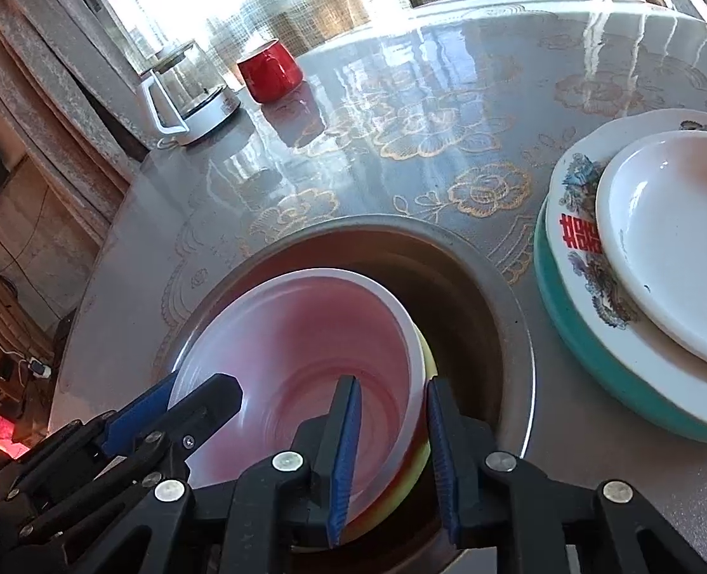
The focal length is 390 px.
Input: Judge whether the point at column 421, row 110 lies more than 240 millimeters away from the camera. Return a boolean.
Output: true
Input: Estimate how far from the lens the point at column 490, row 121 is. (Unit: mm)
Output: around 292 millimeters
Input: What distance separates the yellow bowl located at column 407, row 474 from the camera? (Unit: mm)
Output: around 106 millimeters
Input: whether the red mug located at column 271, row 75 is farther from the viewer than the pink plastic bowl located at column 299, row 347
Return a boolean.
Output: true
Input: Would you say the round metal basin located at column 484, row 297 or the point at column 343, row 289 is farther from the camera?
Output: the point at column 343, row 289
Input: Looking at this photo, what's the depth of the point at column 556, row 117? (Unit: mm)
Output: around 262 millimeters
